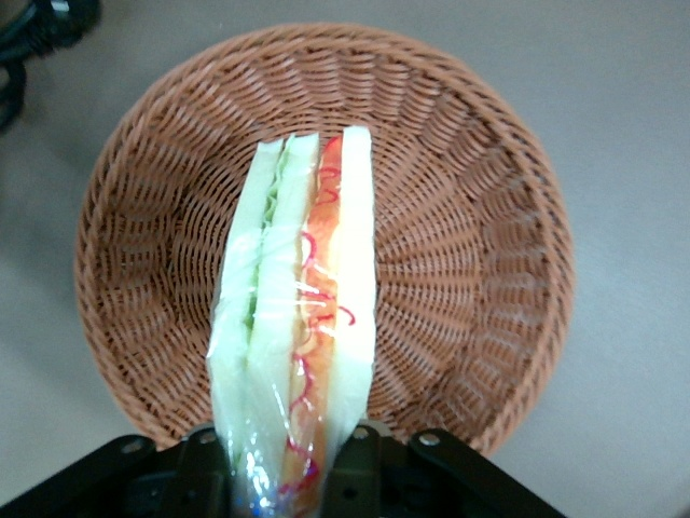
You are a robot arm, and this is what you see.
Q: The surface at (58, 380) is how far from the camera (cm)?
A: 31.9 cm
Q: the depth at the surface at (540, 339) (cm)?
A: 24.1 cm
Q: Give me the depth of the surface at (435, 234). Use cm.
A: 27.6 cm
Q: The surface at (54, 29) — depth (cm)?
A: 26.3 cm
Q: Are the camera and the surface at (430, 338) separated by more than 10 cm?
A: Yes
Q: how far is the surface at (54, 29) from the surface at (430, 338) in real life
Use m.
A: 0.313 m
